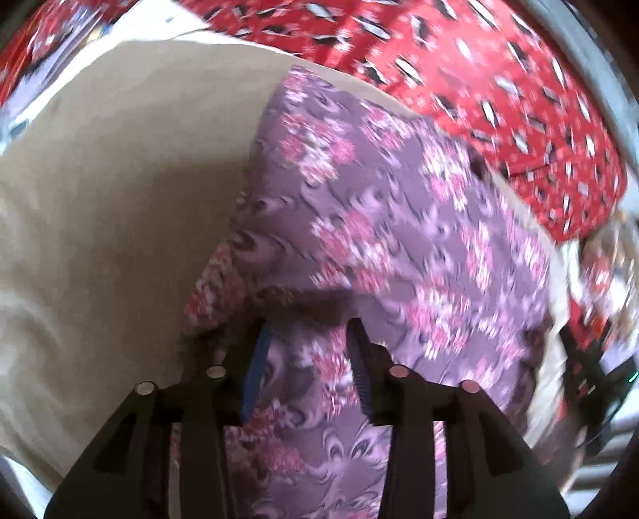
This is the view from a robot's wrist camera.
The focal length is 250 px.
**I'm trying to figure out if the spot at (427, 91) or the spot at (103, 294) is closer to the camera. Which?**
The spot at (103, 294).

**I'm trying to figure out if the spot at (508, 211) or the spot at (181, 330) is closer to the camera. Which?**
The spot at (181, 330).

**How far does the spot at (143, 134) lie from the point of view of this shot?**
134 mm.

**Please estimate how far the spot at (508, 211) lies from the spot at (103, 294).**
424 mm.

